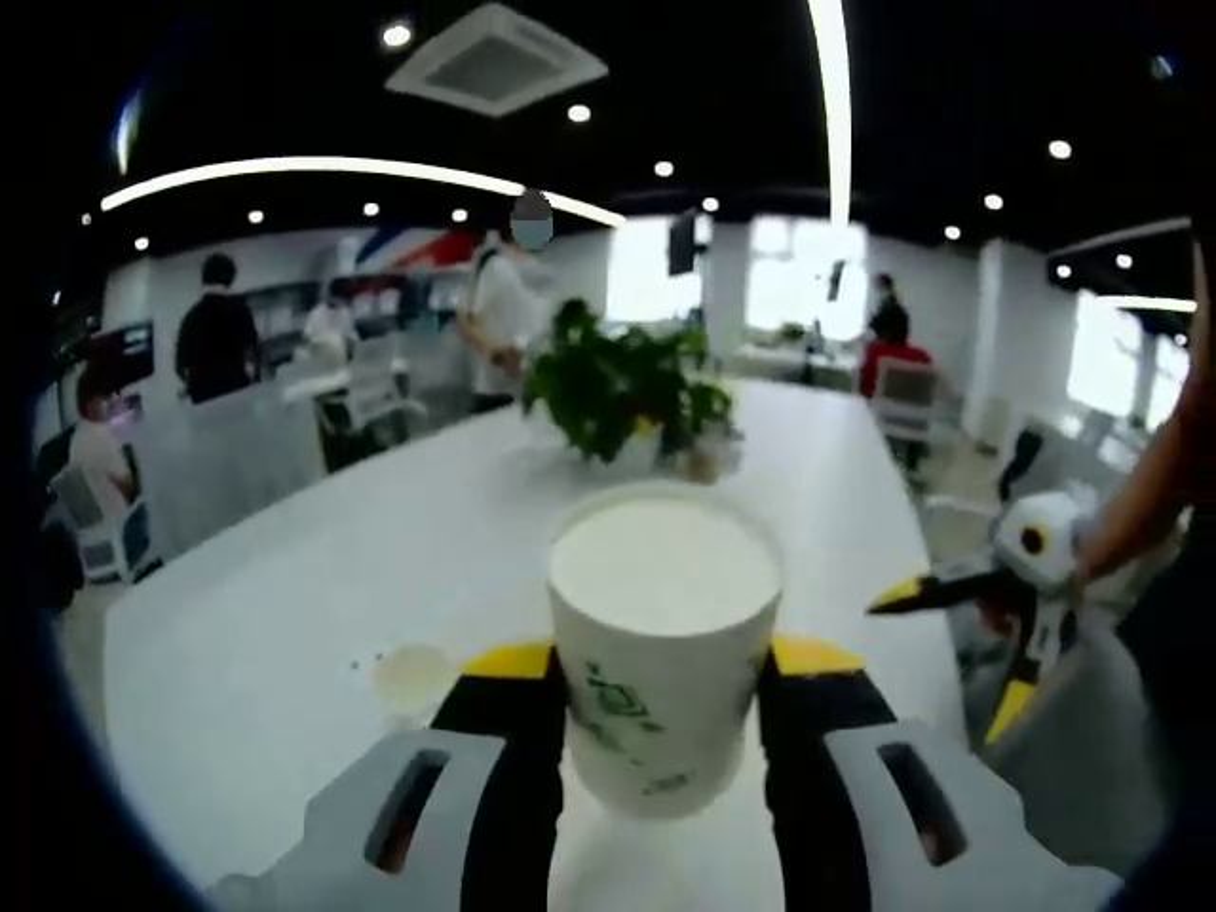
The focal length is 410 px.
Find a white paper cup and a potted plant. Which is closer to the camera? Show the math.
White paper cup: at (664, 643), depth ≈ 6.7 cm
Potted plant: at (624, 386), depth ≈ 61.9 cm
Comparison: 6.7 < 61.9
Answer: white paper cup
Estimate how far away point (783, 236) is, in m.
4.51
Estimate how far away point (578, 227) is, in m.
5.34
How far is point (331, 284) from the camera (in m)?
3.27
